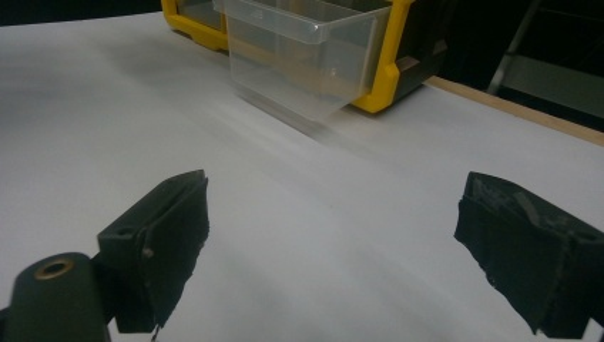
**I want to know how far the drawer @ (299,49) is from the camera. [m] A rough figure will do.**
About 0.23 m from the camera.

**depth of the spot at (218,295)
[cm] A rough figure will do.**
16 cm from the camera.

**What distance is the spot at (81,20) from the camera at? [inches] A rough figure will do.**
The spot at (81,20) sits about 20 in away.

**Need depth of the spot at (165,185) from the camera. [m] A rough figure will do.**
Roughly 0.08 m.

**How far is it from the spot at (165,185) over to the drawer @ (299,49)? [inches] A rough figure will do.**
approx 7 in

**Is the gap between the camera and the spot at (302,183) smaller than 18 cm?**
No.

